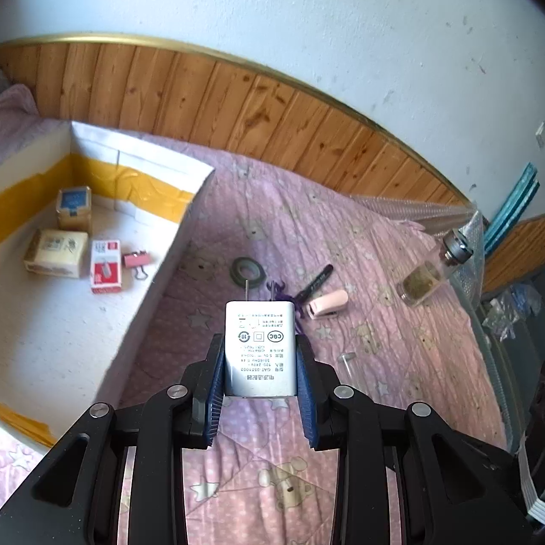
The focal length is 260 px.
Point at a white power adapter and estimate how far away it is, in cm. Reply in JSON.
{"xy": [260, 345], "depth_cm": 10.5}
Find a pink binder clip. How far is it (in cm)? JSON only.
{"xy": [136, 260], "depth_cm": 29.7}
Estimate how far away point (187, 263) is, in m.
0.336
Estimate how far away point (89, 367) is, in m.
0.206
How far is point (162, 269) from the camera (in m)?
0.187
